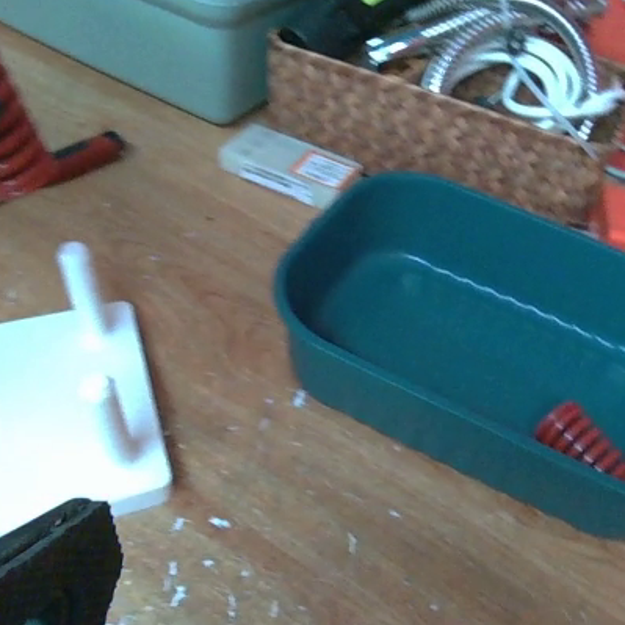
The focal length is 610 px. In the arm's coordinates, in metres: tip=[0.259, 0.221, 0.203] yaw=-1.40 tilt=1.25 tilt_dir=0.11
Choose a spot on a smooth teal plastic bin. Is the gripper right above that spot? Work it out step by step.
Smooth teal plastic bin: pixel (445, 314)
Going straight down, the gripper lands: below the image
Offset right in the image ≈ 0.058 m
Offset up in the image ≈ 0.234 m
Image right, in the arm's axes = (cos(yaw), sin(yaw)) = (cos(-1.40), sin(-1.40)) = (0.170, -0.985)
Image up, in the arm's axes = (-sin(yaw), cos(yaw)) = (0.985, 0.170)
Move = offset right · image right + offset up · image up = 0.058 · (0.170, -0.985) + 0.234 · (0.985, 0.170) = (0.240, -0.017) m
New position = tip + move = (0.259, 0.221) + (0.240, -0.017) = (0.499, 0.204) m
Distance to move = √(0.240² + (-0.017)²) = 0.241 m
Lined up (within 0.02 m)? 0.241 ≥ 0.02, so no
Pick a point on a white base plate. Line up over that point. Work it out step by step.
White base plate: pixel (3, 442)
Going straight down, the gripper lands: below the image
Offset right in the image ≈ -0.156 m
Offset up in the image ≈ 0.106 m
Image right, in the arm's axes = (cos(yaw), sin(yaw)) = (cos(-1.40), sin(-1.40)) = (0.170, -0.985)
Image up, in the arm's axes = (-sin(yaw), cos(yaw)) = (0.985, 0.170)
Move = offset right · image right + offset up · image up = -0.156 · (0.170, -0.985) + 0.106 · (0.985, 0.170) = (0.078, 0.172) m
New position = tip + move = (0.259, 0.221) + (0.078, 0.172) = (0.337, 0.393) m
Distance to move = √(0.078² + 0.172²) = 0.189 m
Lined up already (within 0.02 m)? 0.189 ≥ 0.02, so no
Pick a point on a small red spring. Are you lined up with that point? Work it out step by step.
Small red spring: pixel (567, 431)
Going straight down, the gripper lands: below the image
Offset right in the image ≈ 0.113 m
Offset up in the image ≈ 0.136 m
Image right, in the arm's axes = (cos(yaw), sin(yaw)) = (cos(-1.40), sin(-1.40)) = (0.170, -0.985)
Image up, in the arm's axes = (-sin(yaw), cos(yaw)) = (0.985, 0.170)
Move = offset right · image right + offset up · image up = 0.113 · (0.170, -0.985) + 0.136 · (0.985, 0.170) = (0.153, -0.088) m
New position = tip + move = (0.259, 0.221) + (0.153, -0.088) = (0.412, 0.133) m
Distance to move = √(0.153² + (-0.088)²) = 0.177 m
Lined up (within 0.02 m)? 0.177 ≥ 0.02, so no
